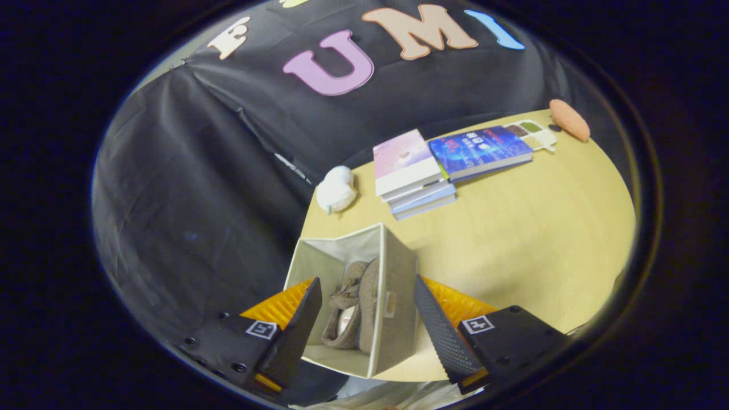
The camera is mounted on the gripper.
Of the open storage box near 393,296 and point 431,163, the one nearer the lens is the open storage box near 393,296.
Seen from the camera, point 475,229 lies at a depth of 348 millimeters.
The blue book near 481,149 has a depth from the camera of 397 millimeters.
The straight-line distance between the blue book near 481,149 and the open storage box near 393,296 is 445 millimeters.
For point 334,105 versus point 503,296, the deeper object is point 334,105.
